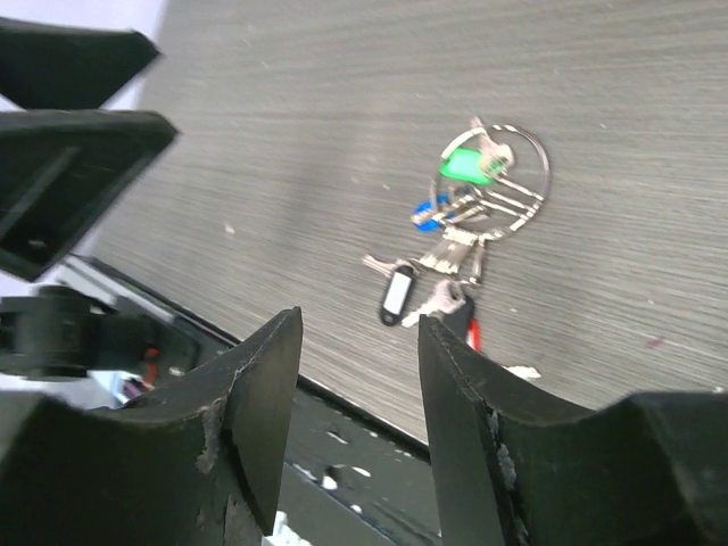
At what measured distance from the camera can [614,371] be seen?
24.6 cm

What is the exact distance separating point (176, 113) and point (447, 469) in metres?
0.609

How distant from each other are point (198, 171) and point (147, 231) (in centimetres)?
11.8

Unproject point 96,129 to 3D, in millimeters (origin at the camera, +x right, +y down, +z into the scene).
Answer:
(-102, -55, 168)

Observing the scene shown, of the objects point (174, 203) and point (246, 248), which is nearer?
point (246, 248)

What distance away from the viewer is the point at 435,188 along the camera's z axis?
333mm

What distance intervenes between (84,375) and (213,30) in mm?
439

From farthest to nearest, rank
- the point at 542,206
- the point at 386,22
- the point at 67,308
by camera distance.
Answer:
the point at 67,308 → the point at 386,22 → the point at 542,206

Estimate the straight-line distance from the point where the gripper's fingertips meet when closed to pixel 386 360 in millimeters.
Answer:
191

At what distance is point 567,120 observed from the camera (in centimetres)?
28.5

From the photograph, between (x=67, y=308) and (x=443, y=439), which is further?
(x=67, y=308)

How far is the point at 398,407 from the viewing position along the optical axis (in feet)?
1.052

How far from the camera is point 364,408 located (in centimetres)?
33.7

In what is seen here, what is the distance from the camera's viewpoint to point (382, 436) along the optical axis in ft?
1.066

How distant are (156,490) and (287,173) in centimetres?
40.2

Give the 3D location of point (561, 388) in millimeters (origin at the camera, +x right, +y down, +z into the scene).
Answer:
(115, 68, 261)

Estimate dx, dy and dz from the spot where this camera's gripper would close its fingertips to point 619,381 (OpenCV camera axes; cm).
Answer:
(14.3, 4.2, 9.5)

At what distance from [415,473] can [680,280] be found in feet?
0.661

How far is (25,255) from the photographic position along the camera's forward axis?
0.593ft

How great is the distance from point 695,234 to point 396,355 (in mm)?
197

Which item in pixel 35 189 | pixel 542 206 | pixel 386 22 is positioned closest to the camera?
pixel 35 189

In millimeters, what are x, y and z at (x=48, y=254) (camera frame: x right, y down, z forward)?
(-133, -8, 185)

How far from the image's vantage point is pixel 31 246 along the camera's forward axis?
18.0 cm

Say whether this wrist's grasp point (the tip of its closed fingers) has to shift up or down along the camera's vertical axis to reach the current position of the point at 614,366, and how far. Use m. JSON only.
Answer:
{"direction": "down", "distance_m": 0.035}

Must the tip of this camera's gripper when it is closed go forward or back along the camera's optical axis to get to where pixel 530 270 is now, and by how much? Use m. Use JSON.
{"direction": "forward", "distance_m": 0.133}

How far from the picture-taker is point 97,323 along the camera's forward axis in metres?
0.450

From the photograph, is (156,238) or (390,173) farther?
(156,238)
